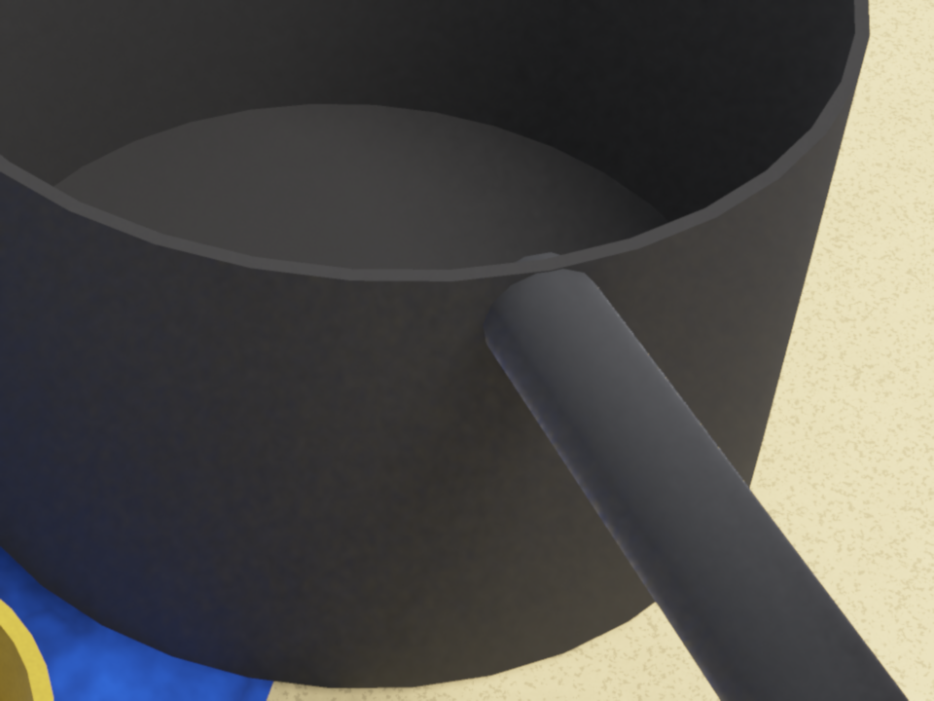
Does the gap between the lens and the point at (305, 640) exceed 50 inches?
nope
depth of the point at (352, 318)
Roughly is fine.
16 inches
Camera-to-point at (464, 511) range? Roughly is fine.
18 inches
